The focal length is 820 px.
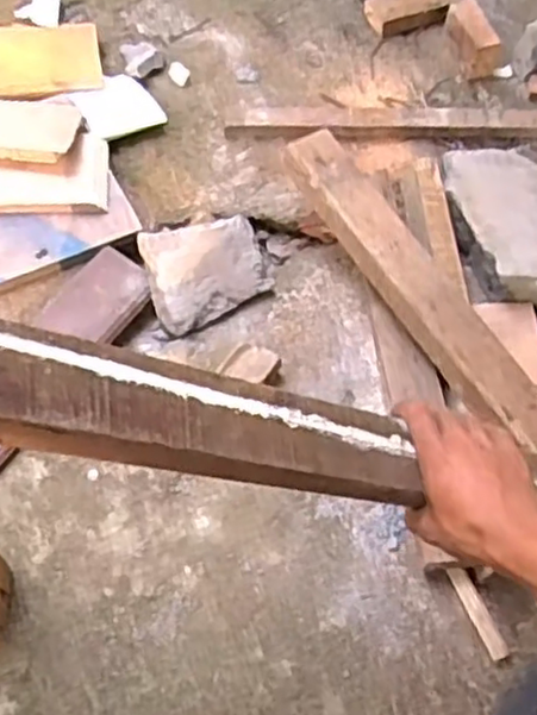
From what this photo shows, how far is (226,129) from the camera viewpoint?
44.34 inches

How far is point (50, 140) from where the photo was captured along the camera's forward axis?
1.015 meters

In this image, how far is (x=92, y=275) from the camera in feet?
3.281

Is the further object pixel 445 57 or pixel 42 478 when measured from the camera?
pixel 445 57

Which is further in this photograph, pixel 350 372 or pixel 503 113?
pixel 503 113

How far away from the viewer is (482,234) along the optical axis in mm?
957

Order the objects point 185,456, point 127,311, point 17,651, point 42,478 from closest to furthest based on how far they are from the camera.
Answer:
point 185,456
point 17,651
point 42,478
point 127,311

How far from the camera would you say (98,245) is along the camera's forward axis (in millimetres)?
1015

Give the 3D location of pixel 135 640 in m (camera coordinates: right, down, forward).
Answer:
(-0.132, 0.280, 0.810)

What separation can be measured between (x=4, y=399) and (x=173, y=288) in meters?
0.548

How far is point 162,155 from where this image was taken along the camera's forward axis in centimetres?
110.7

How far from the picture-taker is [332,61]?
120.1cm

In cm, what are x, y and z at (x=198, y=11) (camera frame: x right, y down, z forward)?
(-10.5, -51.8, 123.5)

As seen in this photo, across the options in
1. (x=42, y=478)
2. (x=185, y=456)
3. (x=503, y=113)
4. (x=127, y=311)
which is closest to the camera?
(x=185, y=456)

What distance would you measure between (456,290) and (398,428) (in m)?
0.356

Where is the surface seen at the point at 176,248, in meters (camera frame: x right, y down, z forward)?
(-0.107, -0.127, 0.956)

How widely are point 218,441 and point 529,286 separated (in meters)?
0.588

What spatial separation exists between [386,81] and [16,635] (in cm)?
87.5

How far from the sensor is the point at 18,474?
88.5 cm

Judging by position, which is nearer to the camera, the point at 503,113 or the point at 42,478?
the point at 42,478

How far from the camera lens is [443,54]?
3.917 ft

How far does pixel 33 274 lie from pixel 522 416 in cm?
59.1

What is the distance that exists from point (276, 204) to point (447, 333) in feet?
1.061
